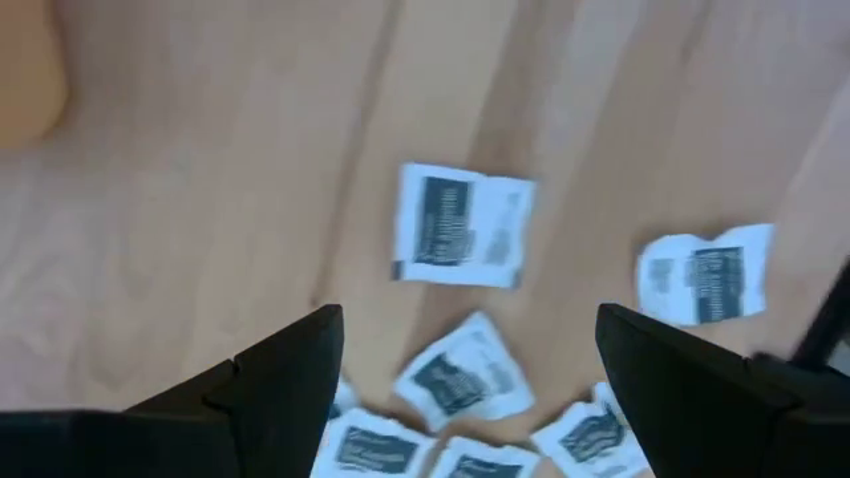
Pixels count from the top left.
**Question:** Still short of the white sachet at (461, 380) after the jaws advance 1 inch straight ahead?
**Answer:** Yep

**Question:** If I want the jaws centered on the white sachet at (461, 380) vertically in the wrist view, how far up or down do I go? (in inches) Round it.
**Answer:** 3 inches down

